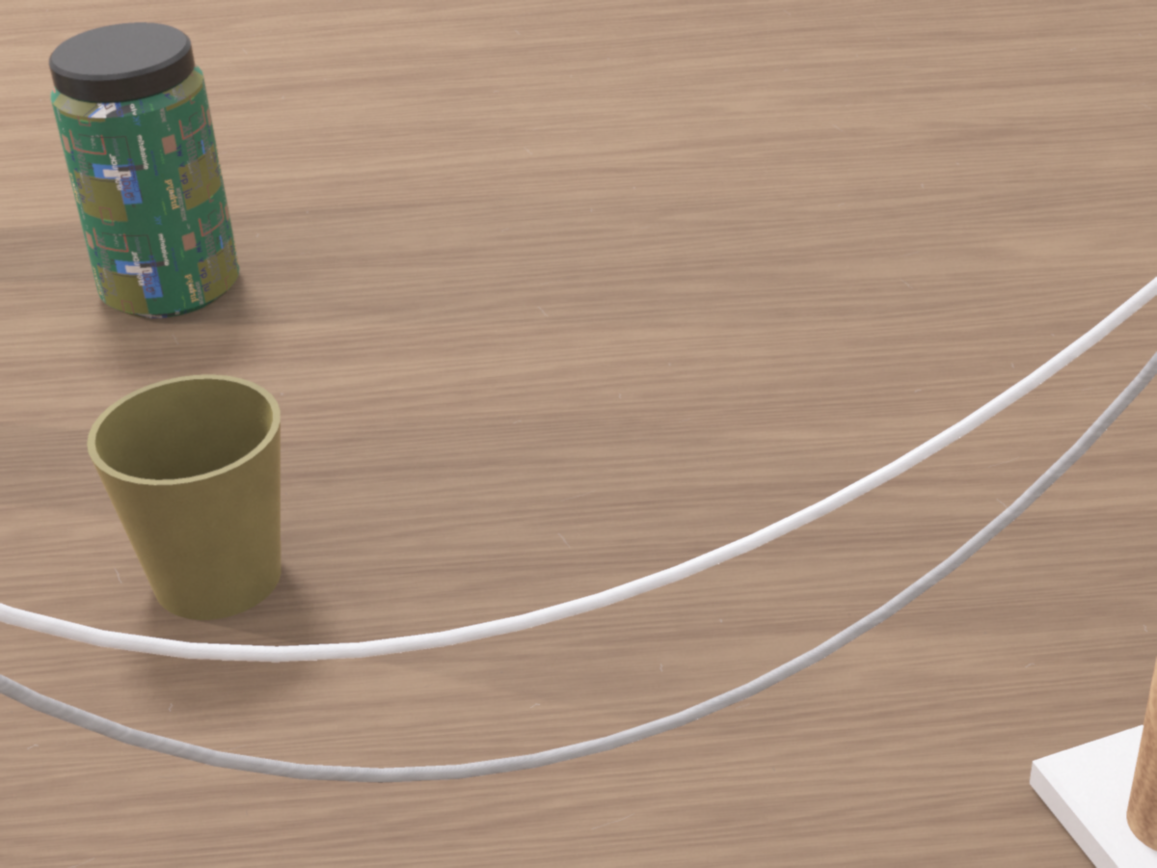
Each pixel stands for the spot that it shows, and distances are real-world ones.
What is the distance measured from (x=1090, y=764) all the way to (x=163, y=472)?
387 mm

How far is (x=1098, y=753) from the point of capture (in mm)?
599

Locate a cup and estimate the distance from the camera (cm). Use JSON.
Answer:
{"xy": [203, 519], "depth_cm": 66.4}

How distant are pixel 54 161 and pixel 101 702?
0.505m

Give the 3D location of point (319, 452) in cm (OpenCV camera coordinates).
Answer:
(-12.0, 0.9, 79.7)

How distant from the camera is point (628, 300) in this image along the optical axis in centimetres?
89.5

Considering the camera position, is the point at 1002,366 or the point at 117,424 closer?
the point at 117,424

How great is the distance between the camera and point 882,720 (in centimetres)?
63.8

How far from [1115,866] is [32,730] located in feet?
1.305

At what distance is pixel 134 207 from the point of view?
860 millimetres

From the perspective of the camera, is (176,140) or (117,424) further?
(176,140)

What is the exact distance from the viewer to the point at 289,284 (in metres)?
0.926

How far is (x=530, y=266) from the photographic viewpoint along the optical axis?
92.9 cm

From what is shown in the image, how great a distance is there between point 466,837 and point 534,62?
68.1 centimetres

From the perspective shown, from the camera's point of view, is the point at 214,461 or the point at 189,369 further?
the point at 189,369

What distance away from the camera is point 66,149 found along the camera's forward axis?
0.859 metres

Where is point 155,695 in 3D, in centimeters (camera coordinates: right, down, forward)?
(-16.5, 10.2, 66.8)

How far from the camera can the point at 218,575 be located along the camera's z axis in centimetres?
68.7
